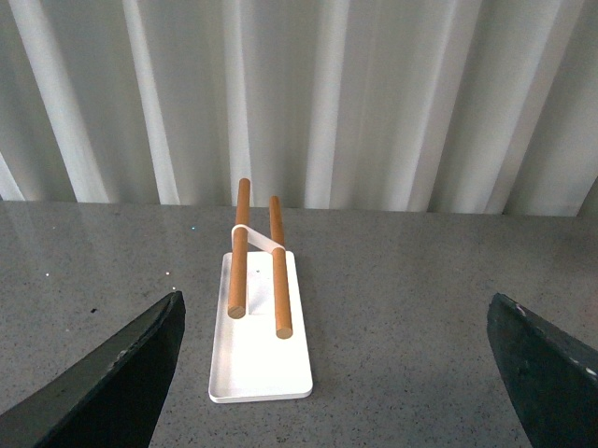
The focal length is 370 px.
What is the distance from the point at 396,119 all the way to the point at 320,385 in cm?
47.2

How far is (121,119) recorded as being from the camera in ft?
2.194

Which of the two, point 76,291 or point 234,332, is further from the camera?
point 76,291

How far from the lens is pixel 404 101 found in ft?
2.108

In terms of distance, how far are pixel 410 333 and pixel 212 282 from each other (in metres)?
0.280

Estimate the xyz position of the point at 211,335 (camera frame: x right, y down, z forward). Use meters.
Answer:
(-0.106, 0.129, 0.454)

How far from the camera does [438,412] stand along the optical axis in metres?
0.380

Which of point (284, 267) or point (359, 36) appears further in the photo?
point (359, 36)

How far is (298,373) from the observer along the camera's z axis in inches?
16.17

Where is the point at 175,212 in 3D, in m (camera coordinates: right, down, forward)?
(-0.234, -0.033, 0.705)

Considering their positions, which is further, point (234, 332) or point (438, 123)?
point (438, 123)

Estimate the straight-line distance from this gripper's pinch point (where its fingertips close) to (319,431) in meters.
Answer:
0.309

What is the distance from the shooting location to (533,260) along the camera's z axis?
0.622 m

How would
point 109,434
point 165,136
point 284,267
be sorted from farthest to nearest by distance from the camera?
point 165,136, point 284,267, point 109,434

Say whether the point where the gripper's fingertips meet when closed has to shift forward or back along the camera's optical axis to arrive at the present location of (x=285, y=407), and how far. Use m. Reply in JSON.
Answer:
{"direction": "forward", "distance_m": 0.276}

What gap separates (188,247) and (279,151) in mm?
238

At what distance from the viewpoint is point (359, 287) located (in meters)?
0.545

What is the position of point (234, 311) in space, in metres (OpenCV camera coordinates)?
(-0.051, 0.065, 0.299)

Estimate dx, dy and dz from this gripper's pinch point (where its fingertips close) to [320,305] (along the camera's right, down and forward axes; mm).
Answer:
(21, 82, 407)

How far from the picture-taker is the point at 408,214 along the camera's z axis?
74.2 centimetres

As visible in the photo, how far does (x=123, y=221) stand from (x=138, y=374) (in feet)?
2.159

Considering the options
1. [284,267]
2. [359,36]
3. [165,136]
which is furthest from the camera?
[165,136]

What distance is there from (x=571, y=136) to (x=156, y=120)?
0.739 meters

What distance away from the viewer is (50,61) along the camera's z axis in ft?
1.860

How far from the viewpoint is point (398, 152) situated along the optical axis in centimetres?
69.1

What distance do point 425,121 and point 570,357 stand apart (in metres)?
0.620

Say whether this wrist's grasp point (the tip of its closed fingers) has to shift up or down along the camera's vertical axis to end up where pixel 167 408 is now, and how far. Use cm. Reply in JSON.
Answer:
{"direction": "down", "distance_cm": 15.7}
